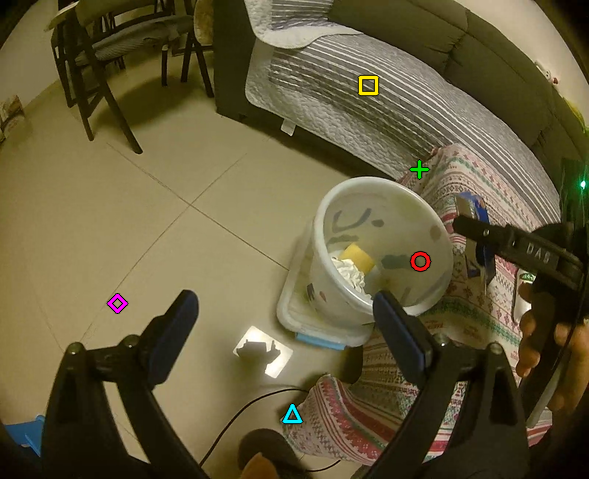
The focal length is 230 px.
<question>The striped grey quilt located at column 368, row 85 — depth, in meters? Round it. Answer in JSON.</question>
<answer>{"result_m": 0.43}</answer>
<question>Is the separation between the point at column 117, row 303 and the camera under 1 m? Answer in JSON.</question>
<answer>{"result": true}</answer>
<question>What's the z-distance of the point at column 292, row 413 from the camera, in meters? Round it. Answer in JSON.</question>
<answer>{"result_m": 0.31}</answer>
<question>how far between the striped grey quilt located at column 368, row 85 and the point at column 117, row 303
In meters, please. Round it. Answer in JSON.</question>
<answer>{"result_m": 0.80}</answer>
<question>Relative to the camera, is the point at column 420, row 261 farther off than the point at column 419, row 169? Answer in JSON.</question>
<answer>{"result": false}</answer>
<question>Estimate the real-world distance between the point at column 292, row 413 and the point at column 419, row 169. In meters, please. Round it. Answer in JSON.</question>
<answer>{"result_m": 0.59}</answer>
